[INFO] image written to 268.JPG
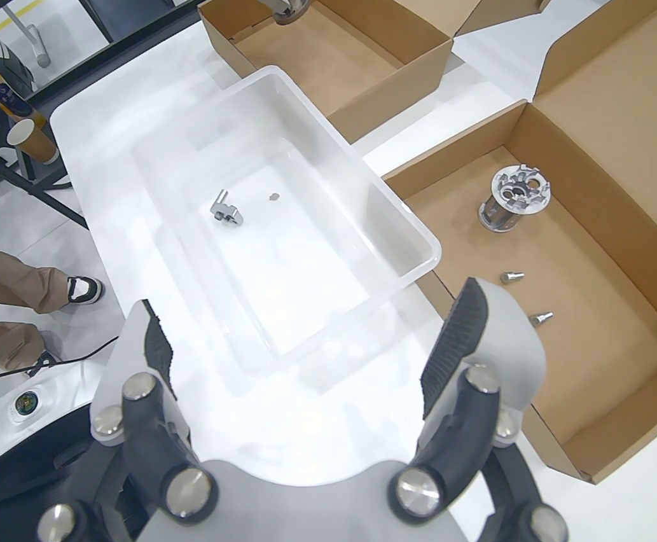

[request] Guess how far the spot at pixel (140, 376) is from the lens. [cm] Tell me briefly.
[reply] About 8.0 cm from the camera.
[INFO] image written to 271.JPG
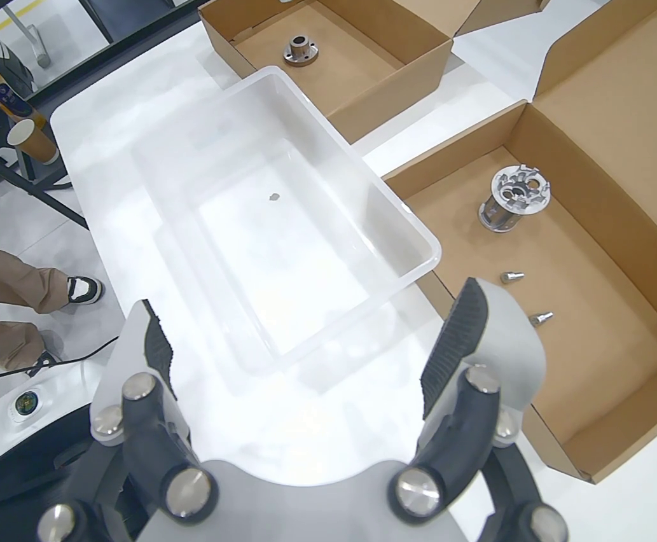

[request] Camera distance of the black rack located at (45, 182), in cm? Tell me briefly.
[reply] Approximately 72.9 cm.
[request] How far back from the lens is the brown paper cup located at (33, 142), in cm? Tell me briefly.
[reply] Somewhere near 65.9 cm.
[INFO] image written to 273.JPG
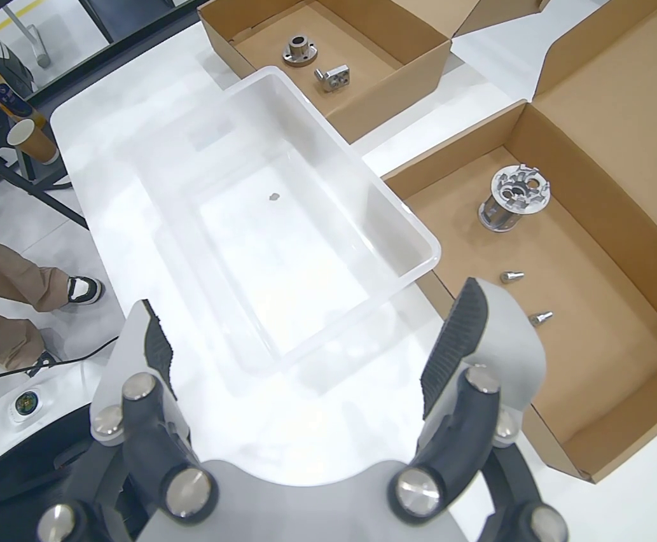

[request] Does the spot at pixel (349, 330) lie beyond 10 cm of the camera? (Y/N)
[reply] Y
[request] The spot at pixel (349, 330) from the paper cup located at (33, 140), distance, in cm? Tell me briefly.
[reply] Around 86.9 cm.
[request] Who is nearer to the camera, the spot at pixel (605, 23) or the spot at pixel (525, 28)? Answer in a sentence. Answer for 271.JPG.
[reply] That would be the spot at pixel (605, 23).
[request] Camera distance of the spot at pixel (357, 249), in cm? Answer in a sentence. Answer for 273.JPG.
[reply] It's 36.7 cm away.
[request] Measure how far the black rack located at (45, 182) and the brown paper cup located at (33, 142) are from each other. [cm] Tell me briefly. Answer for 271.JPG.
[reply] Around 10.9 cm, point to point.
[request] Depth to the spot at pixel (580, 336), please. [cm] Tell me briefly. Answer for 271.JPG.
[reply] Maybe 31.5 cm.
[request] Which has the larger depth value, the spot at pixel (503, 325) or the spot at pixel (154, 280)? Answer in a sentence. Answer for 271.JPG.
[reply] The farther one is the spot at pixel (154, 280).
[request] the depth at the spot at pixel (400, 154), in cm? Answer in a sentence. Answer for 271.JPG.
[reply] It's about 40.5 cm away.
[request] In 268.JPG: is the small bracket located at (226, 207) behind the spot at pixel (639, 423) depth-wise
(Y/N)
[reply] Y
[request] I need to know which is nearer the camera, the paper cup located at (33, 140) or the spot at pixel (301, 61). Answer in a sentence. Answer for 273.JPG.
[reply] The spot at pixel (301, 61) is nearer.
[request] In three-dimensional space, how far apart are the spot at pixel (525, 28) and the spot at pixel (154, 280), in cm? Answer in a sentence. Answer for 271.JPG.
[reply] It comes to 180.1 cm.
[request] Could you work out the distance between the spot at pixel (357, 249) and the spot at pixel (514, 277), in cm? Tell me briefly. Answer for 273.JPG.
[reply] Looks like 17.6 cm.
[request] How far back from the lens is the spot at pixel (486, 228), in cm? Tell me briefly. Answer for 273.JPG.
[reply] Roughly 36.0 cm from the viewpoint.
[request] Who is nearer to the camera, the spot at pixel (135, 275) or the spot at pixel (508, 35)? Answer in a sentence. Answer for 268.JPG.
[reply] The nearer one is the spot at pixel (135, 275).
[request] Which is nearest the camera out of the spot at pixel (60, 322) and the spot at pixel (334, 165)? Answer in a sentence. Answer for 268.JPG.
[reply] That's the spot at pixel (334, 165).
